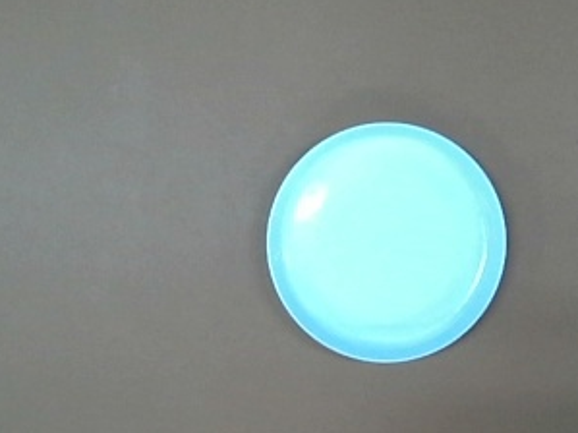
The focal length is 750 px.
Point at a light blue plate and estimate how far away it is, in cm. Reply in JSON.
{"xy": [387, 223], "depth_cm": 59.4}
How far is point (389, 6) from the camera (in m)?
0.58
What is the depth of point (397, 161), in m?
0.59
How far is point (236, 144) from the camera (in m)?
0.60
